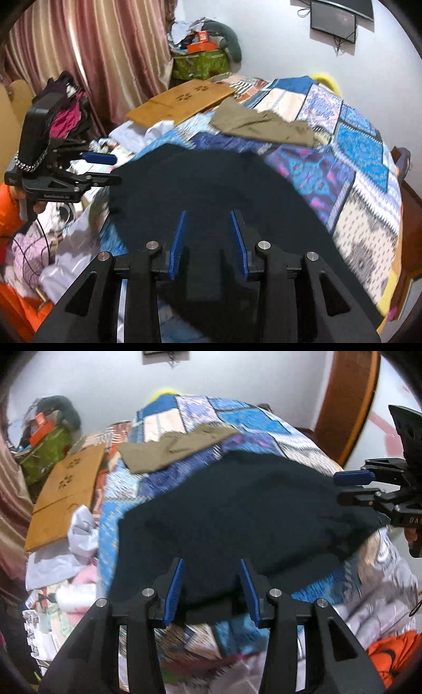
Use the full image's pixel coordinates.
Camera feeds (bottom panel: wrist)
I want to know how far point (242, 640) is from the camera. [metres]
0.134 m.
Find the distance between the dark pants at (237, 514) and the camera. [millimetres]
193 mm.
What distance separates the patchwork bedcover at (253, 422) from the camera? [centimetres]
54.5 cm.
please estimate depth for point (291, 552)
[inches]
6.1 in.
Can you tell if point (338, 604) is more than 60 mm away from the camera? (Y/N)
Y.
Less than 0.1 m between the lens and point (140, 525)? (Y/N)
N.
